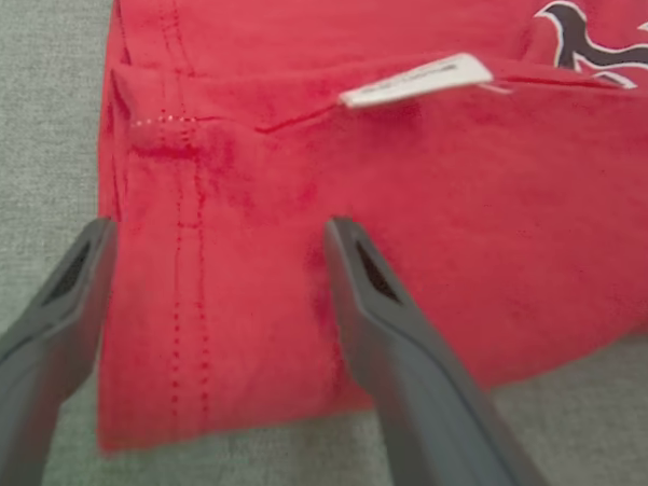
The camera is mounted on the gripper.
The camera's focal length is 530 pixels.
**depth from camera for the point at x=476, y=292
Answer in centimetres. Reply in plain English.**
That's 11.8 cm.

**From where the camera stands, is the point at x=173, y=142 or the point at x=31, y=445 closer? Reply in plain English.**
The point at x=31, y=445 is the nearer one.

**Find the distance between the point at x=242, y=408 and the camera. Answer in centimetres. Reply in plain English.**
The camera is 10.0 cm from the point at x=242, y=408.

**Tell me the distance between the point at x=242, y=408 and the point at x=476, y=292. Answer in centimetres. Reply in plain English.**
Roughly 5.3 cm.

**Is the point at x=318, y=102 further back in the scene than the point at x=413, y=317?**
yes

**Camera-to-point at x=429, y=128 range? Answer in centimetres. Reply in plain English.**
It's roughly 13.1 cm from the lens.

